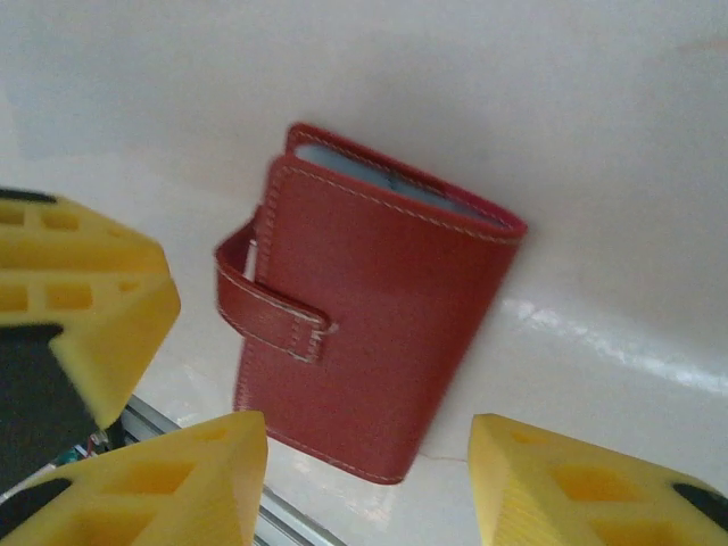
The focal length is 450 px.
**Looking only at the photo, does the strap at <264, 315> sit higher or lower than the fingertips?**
The strap at <264, 315> is higher in the photo.

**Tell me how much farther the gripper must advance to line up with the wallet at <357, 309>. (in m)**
Looks like 0.041 metres.

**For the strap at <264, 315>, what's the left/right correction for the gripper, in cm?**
Approximately 3.2 centimetres to the left.

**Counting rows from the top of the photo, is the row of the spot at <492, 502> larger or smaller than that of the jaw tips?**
The row number is larger for the spot at <492, 502>.

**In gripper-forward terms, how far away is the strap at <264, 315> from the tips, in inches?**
1.9 inches.

